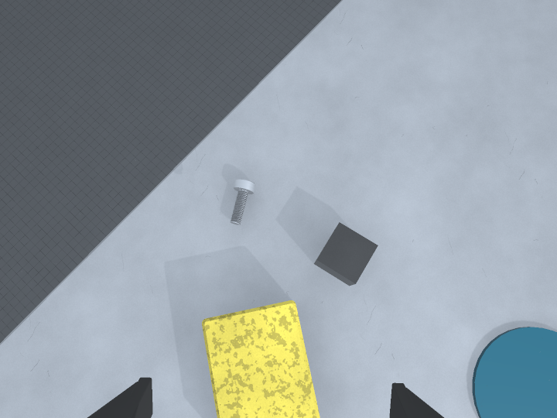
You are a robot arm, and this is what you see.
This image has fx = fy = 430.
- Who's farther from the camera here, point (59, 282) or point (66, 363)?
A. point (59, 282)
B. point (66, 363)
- A
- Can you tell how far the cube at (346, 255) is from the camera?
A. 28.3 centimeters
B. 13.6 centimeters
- A
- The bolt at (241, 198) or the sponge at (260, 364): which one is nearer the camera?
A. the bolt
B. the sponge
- B
